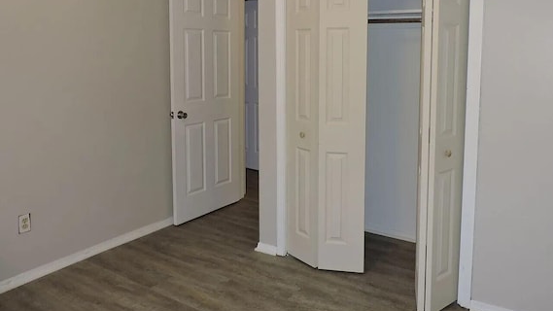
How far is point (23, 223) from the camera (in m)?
2.879
